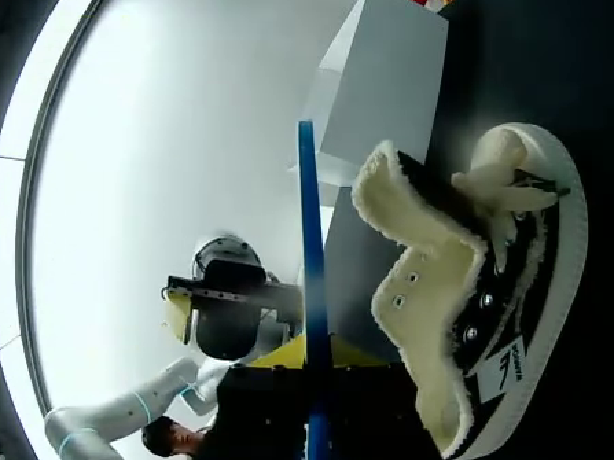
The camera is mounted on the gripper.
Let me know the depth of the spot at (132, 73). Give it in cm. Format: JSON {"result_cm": 130.9}
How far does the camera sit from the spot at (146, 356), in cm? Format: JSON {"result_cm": 144.6}
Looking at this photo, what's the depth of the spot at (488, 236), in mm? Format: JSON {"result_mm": 127}
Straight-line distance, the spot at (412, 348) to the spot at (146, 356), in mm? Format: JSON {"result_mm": 1789}
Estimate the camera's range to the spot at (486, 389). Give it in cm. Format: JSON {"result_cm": 12.1}
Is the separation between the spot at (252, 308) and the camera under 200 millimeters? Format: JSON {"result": false}
